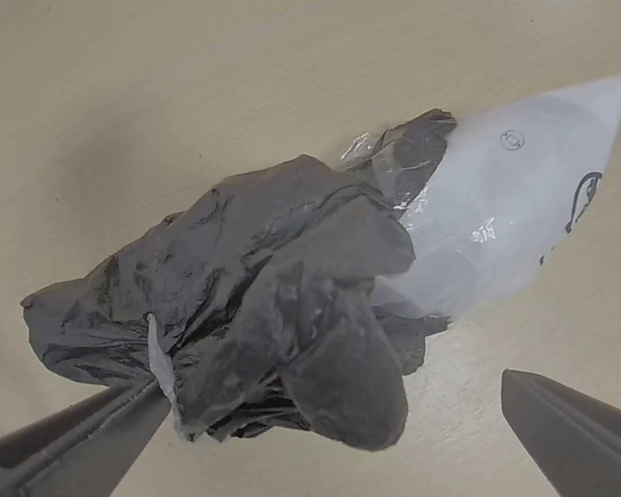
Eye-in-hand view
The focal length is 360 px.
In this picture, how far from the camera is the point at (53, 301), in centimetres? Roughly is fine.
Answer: 9 centimetres
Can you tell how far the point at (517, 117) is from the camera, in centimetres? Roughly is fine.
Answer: 11 centimetres
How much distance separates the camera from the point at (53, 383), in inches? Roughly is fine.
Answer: 7 inches
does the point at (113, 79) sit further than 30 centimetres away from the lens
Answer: no
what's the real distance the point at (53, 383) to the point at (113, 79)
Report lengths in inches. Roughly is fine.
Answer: 8 inches
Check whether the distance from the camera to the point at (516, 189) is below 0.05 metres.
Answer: no
